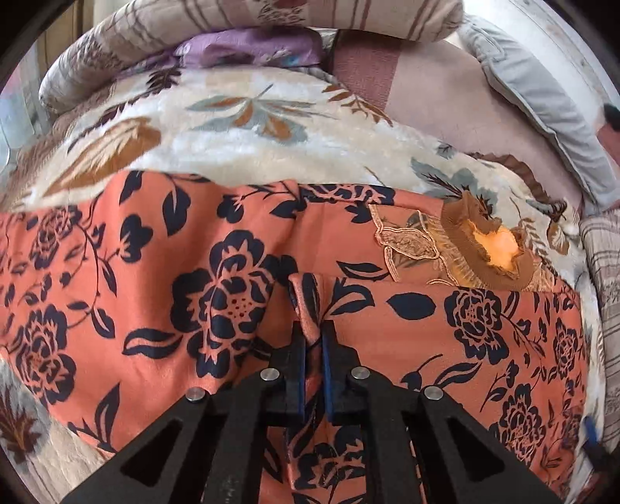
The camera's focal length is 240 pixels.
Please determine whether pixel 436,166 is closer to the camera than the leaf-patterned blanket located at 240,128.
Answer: no
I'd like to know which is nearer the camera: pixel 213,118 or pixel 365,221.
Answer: pixel 365,221
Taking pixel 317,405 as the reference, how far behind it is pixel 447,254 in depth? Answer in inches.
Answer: 2.9
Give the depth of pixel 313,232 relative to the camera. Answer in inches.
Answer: 6.0
